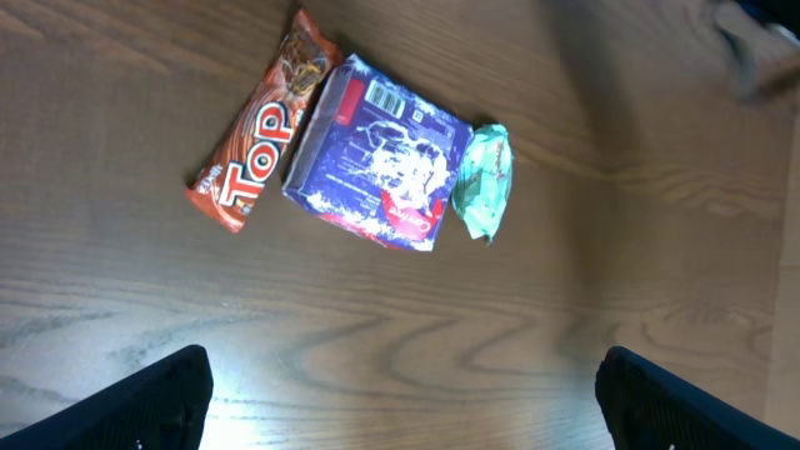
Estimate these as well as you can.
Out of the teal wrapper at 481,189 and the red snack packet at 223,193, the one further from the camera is the teal wrapper.
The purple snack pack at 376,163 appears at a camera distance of 32 cm.
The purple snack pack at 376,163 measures 13 cm across.
